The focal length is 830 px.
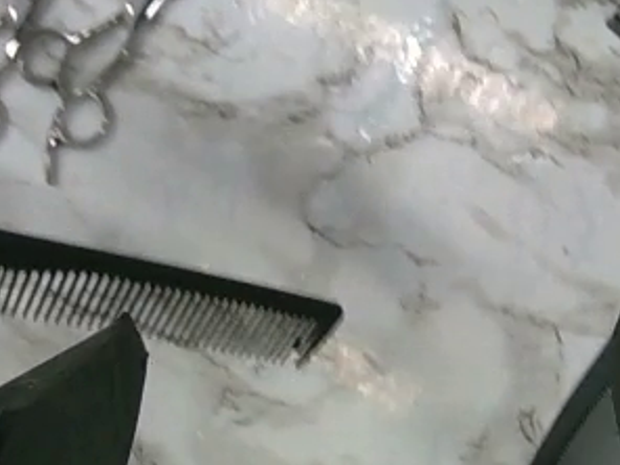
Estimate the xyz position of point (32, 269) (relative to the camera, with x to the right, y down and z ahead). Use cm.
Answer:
(-6.9, 0.9, 21.4)

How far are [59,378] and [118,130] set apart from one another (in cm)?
24.8

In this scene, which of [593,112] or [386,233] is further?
[386,233]

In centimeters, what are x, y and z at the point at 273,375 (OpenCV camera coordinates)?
(-1.4, 5.8, 33.4)

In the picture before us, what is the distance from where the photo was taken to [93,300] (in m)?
0.223

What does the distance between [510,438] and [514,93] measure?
0.130 meters

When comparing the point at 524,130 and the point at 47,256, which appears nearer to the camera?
the point at 47,256

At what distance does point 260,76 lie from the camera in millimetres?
336

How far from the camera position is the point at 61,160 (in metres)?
0.366

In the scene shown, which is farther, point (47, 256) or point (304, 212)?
point (304, 212)

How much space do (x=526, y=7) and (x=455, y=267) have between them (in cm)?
10.1

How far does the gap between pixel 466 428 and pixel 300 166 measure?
0.121m

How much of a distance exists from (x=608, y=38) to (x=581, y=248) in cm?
7.8

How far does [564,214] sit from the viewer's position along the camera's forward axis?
296 mm

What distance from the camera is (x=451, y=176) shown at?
310 millimetres

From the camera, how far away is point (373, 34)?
321mm

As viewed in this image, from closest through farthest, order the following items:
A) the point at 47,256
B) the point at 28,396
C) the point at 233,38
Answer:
the point at 28,396 < the point at 47,256 < the point at 233,38

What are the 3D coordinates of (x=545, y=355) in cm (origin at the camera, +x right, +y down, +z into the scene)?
(8.8, 4.6, 29.8)

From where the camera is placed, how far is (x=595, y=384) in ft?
0.956

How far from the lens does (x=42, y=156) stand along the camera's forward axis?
14.54 inches

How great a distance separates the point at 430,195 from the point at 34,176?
17.4 cm

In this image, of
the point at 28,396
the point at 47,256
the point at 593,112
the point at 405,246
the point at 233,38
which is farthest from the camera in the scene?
the point at 233,38

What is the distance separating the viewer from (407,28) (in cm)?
31.6
